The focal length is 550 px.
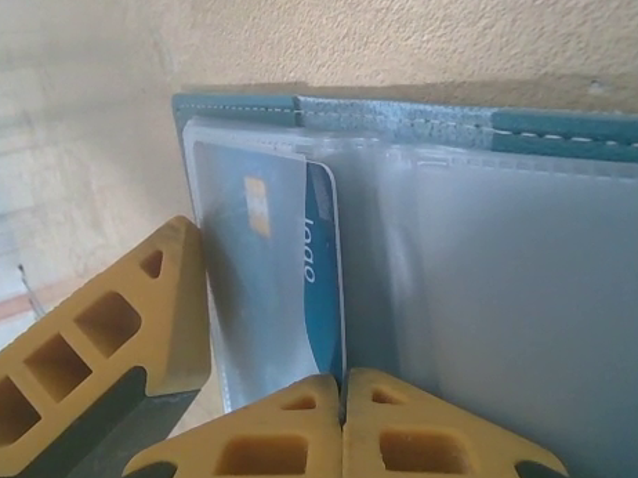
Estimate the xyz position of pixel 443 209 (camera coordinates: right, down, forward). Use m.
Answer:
(0.018, -0.004, 0.077)

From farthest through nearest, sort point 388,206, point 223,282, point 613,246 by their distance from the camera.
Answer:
point 223,282 → point 388,206 → point 613,246

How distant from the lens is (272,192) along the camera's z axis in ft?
0.349

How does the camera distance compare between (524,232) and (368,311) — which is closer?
(524,232)

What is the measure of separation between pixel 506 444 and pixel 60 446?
0.247 feet

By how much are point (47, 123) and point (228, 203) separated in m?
0.216

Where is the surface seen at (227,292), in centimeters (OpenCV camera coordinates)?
(-2.2, 1.3, 13.6)

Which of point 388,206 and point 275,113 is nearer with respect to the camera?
point 388,206

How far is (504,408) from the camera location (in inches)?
3.19

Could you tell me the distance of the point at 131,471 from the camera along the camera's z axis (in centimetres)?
6.5

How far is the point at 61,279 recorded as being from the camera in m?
0.434

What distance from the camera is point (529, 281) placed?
7.0cm

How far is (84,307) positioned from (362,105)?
0.068 m

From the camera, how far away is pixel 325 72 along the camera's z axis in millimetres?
92

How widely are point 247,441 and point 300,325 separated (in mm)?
40

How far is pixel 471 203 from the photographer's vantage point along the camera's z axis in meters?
0.073

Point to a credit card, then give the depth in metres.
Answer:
(271, 275), 0.117 metres

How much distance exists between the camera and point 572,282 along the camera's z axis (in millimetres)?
65
